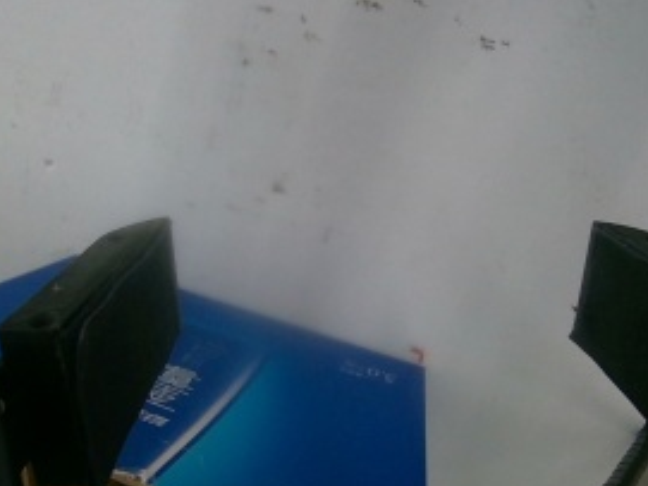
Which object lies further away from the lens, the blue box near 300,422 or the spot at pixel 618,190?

the spot at pixel 618,190

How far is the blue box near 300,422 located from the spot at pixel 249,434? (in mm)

27 mm

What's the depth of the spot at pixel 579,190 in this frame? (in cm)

29.0 cm

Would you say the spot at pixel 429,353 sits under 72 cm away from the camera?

yes

